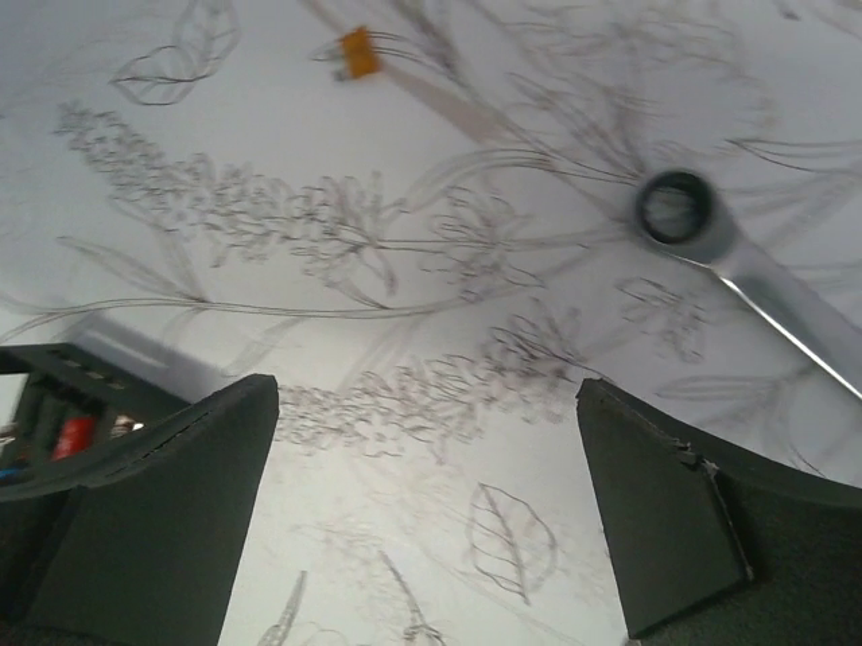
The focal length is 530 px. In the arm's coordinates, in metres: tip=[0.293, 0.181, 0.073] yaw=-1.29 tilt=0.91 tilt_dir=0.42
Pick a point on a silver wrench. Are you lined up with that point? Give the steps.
Silver wrench: pixel (683, 218)
Where the gripper would land if lowered straight down: (450, 373)
Offset right in the picture: about 0.088 m
Offset up in the picture: about 0.058 m
Picture right, in the arm's axes = (cos(yaw), sin(yaw)) = (cos(-1.29), sin(-1.29)) = (0.277, -0.961)
Picture up, in the arm's axes = (-sin(yaw), cos(yaw)) = (0.961, 0.277)
Move = offset right * picture right + offset up * picture up = 0.088 * (0.277, -0.961) + 0.058 * (0.961, 0.277) = (0.080, -0.069) m
Target = tip + move = (0.293, 0.181) + (0.080, -0.069) = (0.373, 0.112) m
Distance to move = sqrt(0.080^2 + (-0.069)^2) = 0.106 m
Lined up (within 0.02 m)? 0.106 >= 0.02, so no
